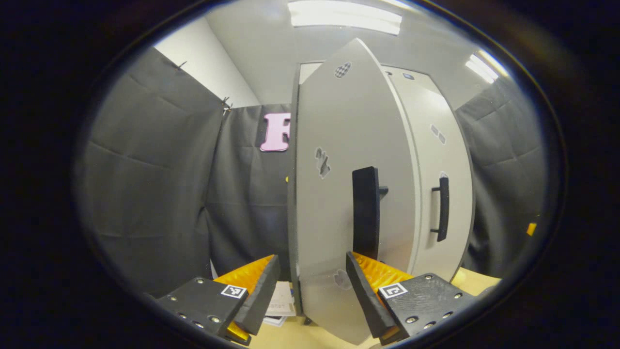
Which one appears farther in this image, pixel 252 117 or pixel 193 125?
pixel 252 117

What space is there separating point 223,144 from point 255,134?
0.164 m

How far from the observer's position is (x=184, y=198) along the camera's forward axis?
1.416 ft

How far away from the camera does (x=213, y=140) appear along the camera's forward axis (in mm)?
589

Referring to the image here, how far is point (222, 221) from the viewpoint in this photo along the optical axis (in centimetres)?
59.5

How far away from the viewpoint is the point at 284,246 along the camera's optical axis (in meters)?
0.601

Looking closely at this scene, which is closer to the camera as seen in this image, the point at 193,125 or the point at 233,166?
the point at 193,125

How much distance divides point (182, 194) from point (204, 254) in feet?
0.982

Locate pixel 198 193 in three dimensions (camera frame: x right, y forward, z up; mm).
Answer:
(-445, 503, -74)

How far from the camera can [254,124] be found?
0.680 meters

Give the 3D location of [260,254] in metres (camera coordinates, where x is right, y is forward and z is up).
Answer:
(-0.223, 0.593, -0.396)

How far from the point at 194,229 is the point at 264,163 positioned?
0.438m

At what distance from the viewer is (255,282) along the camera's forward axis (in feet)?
0.255

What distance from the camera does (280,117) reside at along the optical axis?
0.692 meters

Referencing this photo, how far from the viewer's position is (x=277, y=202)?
62.8cm

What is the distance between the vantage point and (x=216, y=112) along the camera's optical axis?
596 mm

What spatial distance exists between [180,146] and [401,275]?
0.670 m

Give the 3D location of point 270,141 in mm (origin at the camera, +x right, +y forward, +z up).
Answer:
(-180, 676, 185)

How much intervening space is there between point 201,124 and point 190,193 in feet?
1.076
